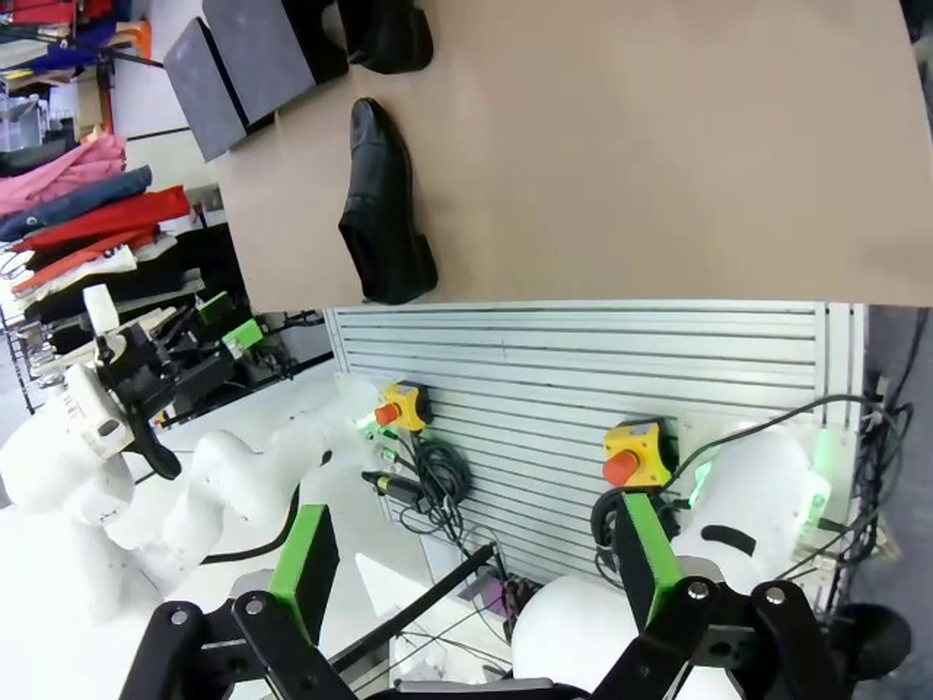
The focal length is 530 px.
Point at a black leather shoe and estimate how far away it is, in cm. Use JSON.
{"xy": [389, 254], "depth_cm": 64.1}
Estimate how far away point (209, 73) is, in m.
0.747
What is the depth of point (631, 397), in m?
0.714
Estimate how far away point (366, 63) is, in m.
0.522
